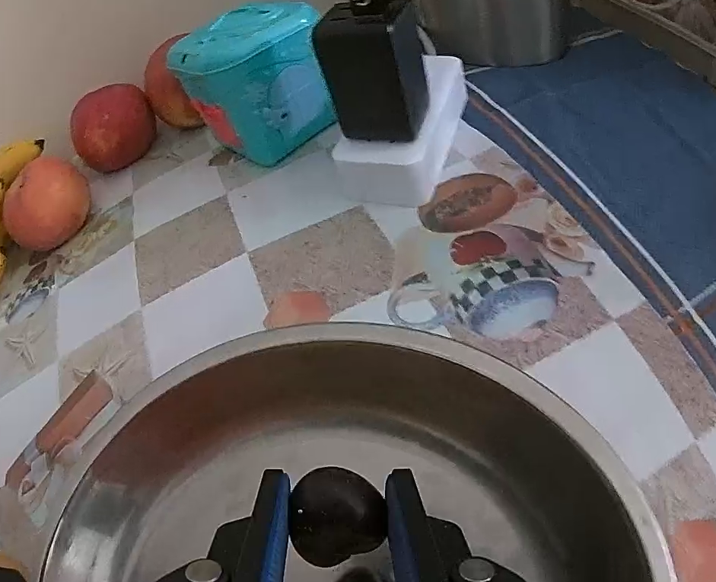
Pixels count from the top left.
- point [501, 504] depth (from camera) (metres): 0.144
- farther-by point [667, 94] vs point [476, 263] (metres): 0.056
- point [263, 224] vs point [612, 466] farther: point [263, 224]
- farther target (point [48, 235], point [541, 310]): point [48, 235]
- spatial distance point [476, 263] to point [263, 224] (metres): 0.118
